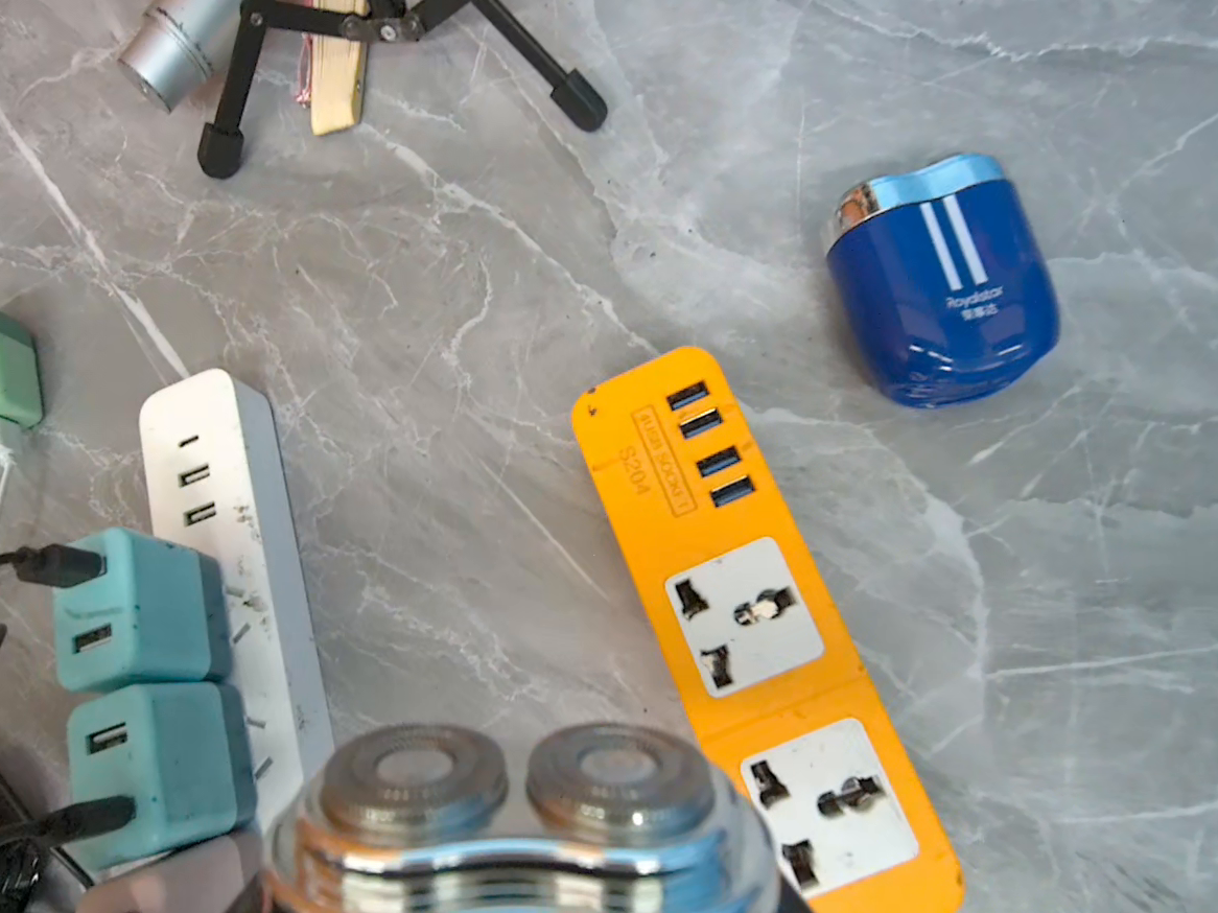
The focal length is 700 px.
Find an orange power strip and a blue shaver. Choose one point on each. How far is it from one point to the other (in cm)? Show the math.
Orange power strip: at (756, 640), depth ≈ 19.6 cm
Blue shaver: at (940, 284), depth ≈ 20.8 cm
Gap across the image ≈ 11.3 cm
Depth gap = 20.8 - 19.6 = 1.2 cm
Distance = sqrt(gap across the image^2 + depth gap^2) = sqrt(11.3^2 + 1.2^2) = 11.4 cm
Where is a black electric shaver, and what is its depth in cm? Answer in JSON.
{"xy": [515, 840], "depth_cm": 6.5}
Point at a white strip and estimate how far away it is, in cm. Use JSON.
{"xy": [233, 488], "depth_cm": 24.6}
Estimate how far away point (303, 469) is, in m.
0.273
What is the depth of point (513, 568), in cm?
24.7
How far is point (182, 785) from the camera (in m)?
0.188
